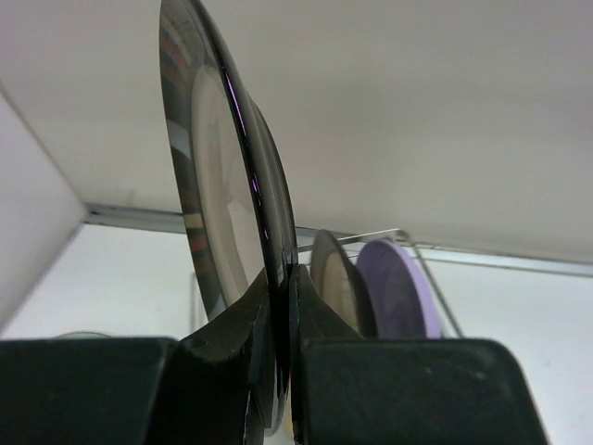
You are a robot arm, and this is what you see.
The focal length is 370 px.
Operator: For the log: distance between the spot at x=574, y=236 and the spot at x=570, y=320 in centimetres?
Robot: 13.4
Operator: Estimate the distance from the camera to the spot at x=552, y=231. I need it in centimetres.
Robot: 57.2
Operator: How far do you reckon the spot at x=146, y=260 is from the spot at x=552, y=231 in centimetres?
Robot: 67.1
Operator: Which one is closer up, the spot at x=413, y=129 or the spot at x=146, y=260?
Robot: spot at x=413, y=129
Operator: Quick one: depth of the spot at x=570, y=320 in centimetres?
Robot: 52.8
